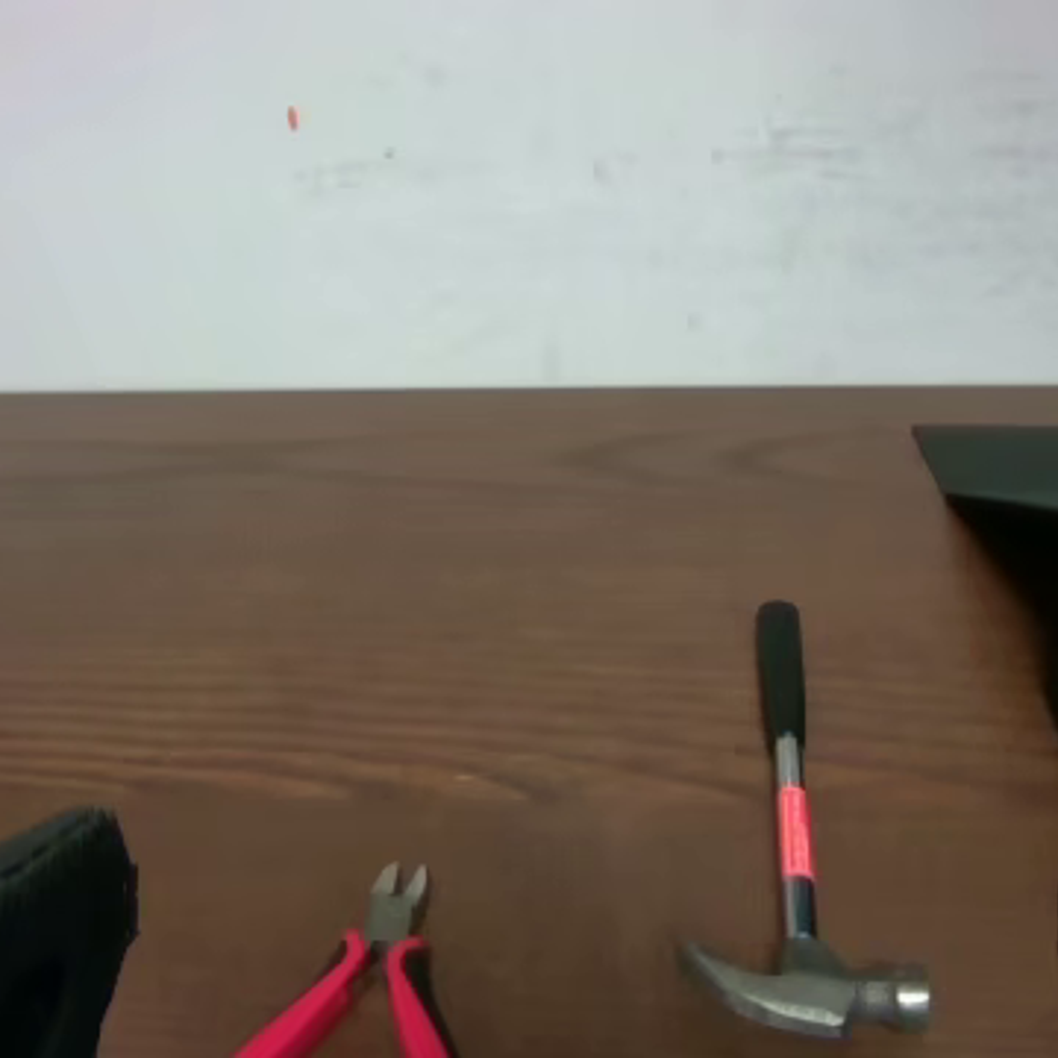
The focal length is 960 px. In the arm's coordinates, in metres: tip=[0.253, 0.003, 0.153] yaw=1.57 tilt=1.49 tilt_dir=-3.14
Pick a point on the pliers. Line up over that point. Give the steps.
Pliers: at (389, 941)
Going straight down, the gripper lands: below the image
Offset right in the image: about -0.063 m
Offset up in the image: about 0.105 m
Image right, in the arm's axes = (cos(yaw), sin(yaw)) = (cos(1.57), sin(1.57)) = (0.001, 1.000)
Image up, in the arm's axes = (-sin(yaw), cos(yaw)) = (-1.000, 0.001)
Move = offset right * image right + offset up * image up = -0.063 * (0.001, 1.000) + 0.105 * (-1.000, 0.001) = (-0.105, -0.063) m
Goal = tip + move = (0.253, 0.003) + (-0.105, -0.063) = (0.148, -0.060) m
Distance to move = sqrt((-0.105)^2 + (-0.063)^2) = 0.122 m
Lined up before the move (within 0.02 m)? 0.122 >= 0.02, so no
